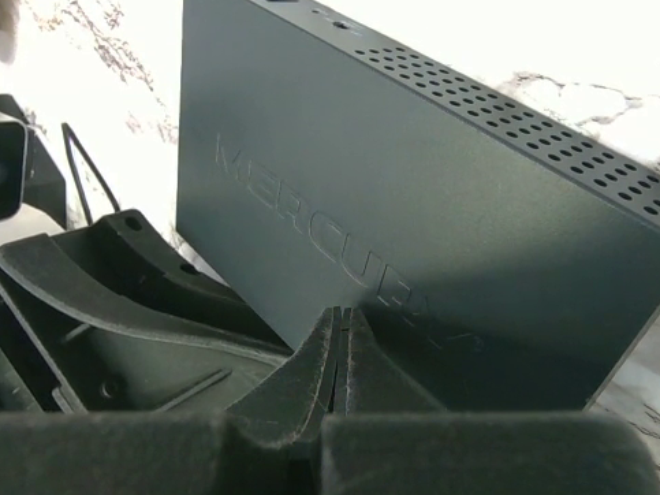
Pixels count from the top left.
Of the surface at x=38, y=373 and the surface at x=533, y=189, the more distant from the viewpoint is the surface at x=38, y=373.
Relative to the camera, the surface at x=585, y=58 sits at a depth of 4 inches.
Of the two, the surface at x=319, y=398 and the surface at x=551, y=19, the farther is the surface at x=551, y=19.
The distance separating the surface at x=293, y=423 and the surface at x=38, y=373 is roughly 6 inches.
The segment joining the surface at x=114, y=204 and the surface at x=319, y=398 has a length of 11 inches.
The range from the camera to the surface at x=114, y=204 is 13 inches.
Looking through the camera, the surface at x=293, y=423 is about 3 inches away.
